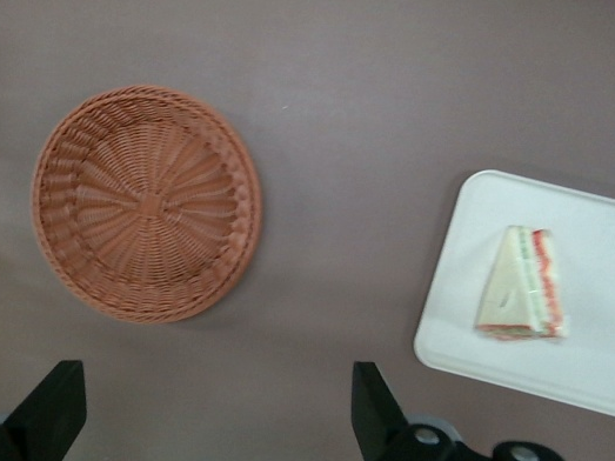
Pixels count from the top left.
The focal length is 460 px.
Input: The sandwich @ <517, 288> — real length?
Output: About 5.7 in, I think.
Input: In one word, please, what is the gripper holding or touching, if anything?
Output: Nothing
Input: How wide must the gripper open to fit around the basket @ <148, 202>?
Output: I'd put it at 11.6 in.
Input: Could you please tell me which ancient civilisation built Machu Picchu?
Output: The Inca
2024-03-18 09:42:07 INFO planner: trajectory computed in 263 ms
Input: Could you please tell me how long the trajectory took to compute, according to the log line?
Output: 263 ms
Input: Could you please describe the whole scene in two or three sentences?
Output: A round, reddish-brown woven basket sits empty on a plain grey surface at the left. At the right, a white tray holds a wedge-shaped sandwich with layered fillings. Black gripper parts are visible along the bottom edge.
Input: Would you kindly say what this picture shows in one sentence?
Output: The picture shows an empty round woven basket and a white tray with a triangular sandwich on a grey surface, with black gripper jaws at the bottom.
